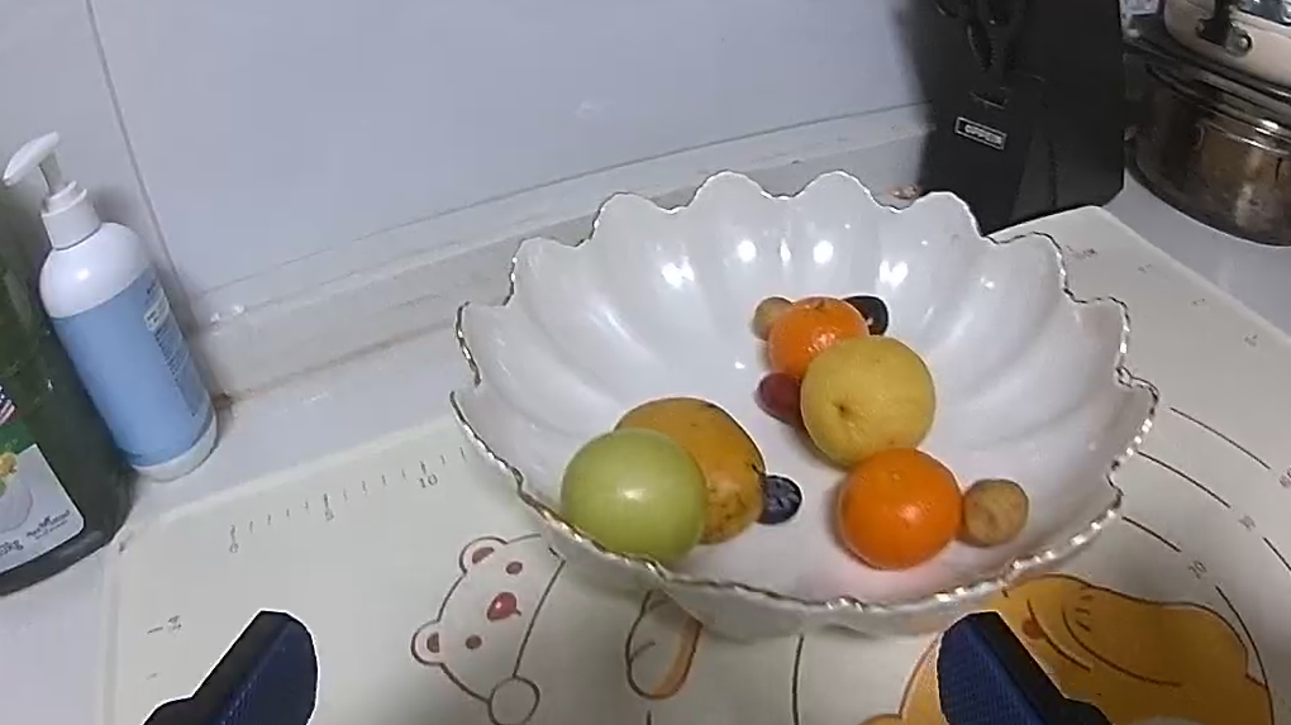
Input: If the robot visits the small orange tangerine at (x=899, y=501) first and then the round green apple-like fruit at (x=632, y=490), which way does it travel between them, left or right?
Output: left
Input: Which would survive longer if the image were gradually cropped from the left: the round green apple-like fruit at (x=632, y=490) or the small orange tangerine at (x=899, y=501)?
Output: the small orange tangerine
